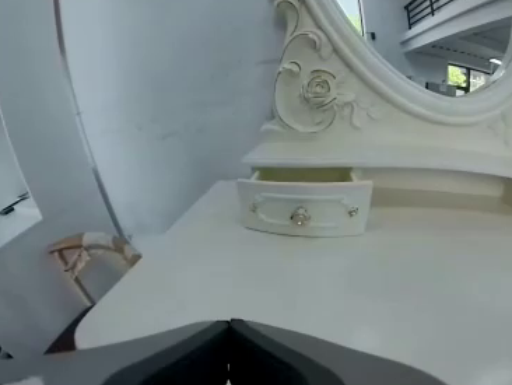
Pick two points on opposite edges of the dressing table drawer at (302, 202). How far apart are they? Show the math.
True size ≈ 17.9 cm
Edge pixels: (239, 202), (370, 202)
Size in the image = 370 - 239 = 131 px
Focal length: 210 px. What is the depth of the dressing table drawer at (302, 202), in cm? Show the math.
Distance = focal length * true size / size in the image = 210 * 17.9 / 131 = 28.7 cm
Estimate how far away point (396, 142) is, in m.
0.34
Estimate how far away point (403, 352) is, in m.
0.13
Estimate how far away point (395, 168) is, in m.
0.27
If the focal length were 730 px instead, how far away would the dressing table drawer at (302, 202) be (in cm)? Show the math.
Distance = focal length * true size / size in the image = 730 * 17.9 / 131 = 99.7 cm
